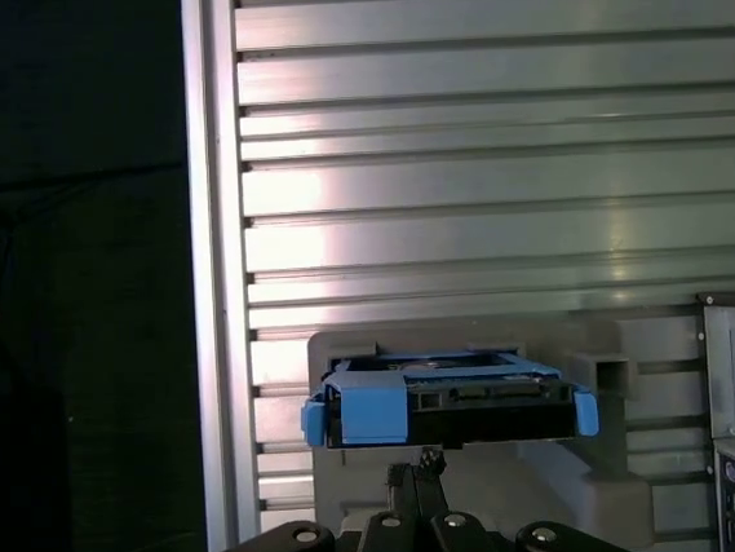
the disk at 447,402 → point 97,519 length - 1.261 m
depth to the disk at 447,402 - 0.204 m
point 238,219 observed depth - 0.365 m
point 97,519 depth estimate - 1.162 m
